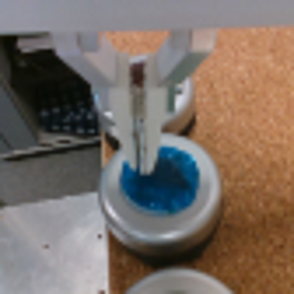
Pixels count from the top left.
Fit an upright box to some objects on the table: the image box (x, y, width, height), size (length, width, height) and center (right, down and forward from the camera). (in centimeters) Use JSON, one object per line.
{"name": "round silver metal container", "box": [98, 133, 122, 126], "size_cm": [6.6, 5.9, 4.2], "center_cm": [1.0, 3.2, 20.7]}

